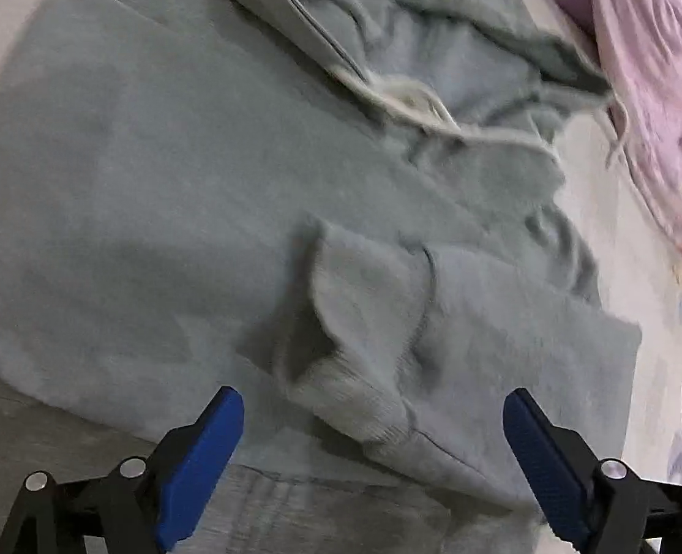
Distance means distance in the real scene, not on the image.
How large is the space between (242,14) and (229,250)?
0.149 meters

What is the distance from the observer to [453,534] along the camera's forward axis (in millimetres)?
197

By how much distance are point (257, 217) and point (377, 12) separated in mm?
170

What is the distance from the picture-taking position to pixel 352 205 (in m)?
0.200

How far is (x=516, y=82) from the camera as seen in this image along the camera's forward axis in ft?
0.843

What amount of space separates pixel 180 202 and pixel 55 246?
0.222 feet

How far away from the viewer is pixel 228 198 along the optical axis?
0.176 meters

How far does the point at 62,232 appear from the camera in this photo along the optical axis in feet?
0.466

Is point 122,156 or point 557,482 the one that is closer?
point 557,482

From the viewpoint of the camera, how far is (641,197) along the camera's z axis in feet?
1.174

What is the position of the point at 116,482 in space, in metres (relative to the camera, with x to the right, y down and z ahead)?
(-0.052, 0.045, 0.064)

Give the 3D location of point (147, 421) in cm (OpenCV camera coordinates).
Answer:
(-9.1, 6.5, 14.9)

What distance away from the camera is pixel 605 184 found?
0.321 metres

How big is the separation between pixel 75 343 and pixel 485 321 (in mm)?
206

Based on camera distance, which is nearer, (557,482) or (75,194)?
(557,482)

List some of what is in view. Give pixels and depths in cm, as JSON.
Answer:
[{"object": "grey-green hoodie", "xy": [140, 215], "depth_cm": 15.8}, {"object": "pale bedsheet", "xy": [673, 288], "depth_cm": 38.2}]

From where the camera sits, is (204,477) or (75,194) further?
(75,194)

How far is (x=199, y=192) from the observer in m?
0.170
